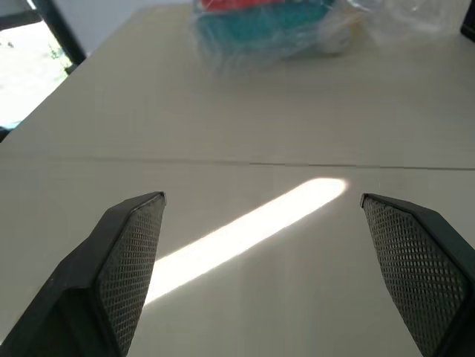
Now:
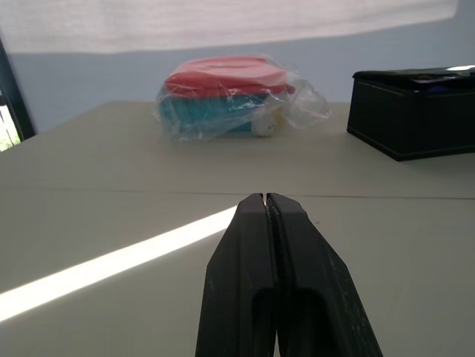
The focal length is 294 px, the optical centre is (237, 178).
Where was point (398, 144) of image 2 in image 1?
out of view
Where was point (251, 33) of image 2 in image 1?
out of view
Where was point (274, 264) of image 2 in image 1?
on the gripper
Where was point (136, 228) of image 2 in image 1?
[180, 219]
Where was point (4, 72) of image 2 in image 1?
out of view
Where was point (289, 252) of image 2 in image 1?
on the gripper
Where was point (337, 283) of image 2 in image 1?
on the gripper
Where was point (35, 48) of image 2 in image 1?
out of view
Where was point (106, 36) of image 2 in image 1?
out of view
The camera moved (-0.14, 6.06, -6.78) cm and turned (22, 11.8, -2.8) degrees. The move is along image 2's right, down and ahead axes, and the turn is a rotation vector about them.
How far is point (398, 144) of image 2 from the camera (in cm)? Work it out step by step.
Match in image 1: out of view, so can't triangulate
Depth by eye ≈ 33.8 cm
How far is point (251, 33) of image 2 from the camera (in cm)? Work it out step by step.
Match in image 1: out of view, so can't triangulate
Depth by eye ≈ 70.8 cm
